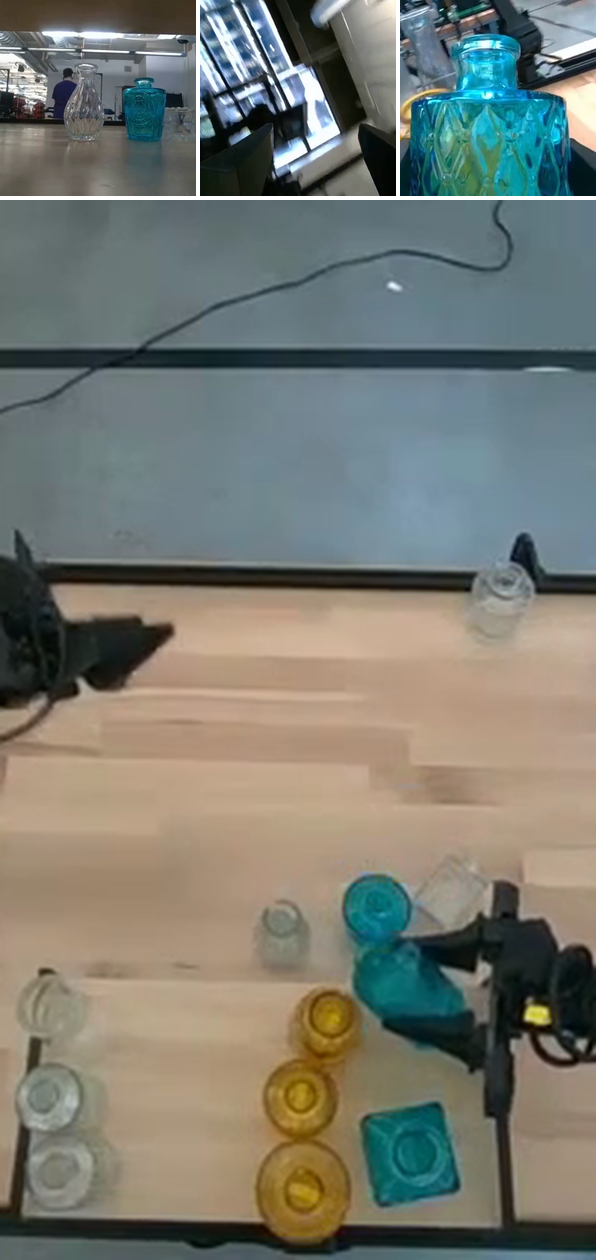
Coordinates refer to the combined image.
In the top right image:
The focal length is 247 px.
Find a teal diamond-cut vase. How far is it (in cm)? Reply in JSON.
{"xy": [488, 170], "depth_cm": 7.5}
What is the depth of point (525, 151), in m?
0.077
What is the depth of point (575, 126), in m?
0.475
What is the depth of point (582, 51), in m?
0.733
